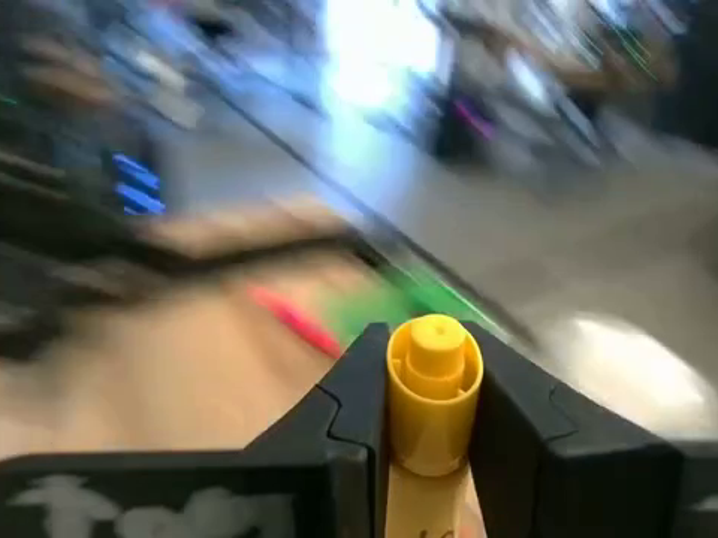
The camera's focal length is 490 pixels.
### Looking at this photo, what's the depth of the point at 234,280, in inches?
25.9 inches

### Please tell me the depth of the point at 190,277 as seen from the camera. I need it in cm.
64.5 centimeters

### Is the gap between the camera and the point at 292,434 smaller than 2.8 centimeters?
no

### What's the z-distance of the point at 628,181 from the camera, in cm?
379.0 centimeters

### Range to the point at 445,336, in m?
0.079 meters

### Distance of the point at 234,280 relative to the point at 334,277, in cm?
13.6 centimeters

